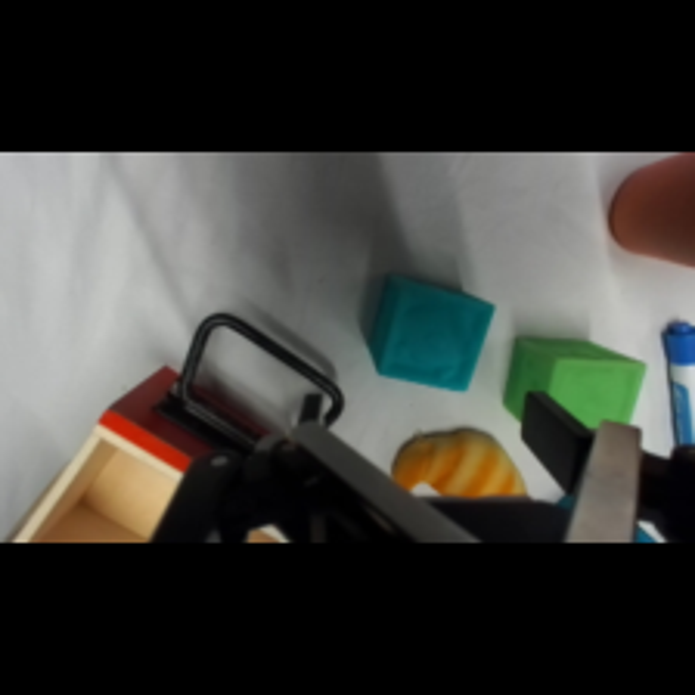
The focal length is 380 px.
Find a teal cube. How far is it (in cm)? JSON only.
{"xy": [429, 330], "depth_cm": 21.7}
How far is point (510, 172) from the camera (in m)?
0.24
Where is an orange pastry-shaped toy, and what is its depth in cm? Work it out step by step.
Location: (451, 463)
Opposite edges: (392, 463), (513, 463)
Span in the image = 513 - 392 = 121 px
Physical span ~ 8.9 cm
Distance = focal length * physical span / span in the image = 380 * 8.9 / 121 = 28.0 cm
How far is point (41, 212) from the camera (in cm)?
23.3
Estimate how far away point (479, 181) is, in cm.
24.5
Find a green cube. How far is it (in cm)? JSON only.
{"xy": [572, 380], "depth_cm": 23.4}
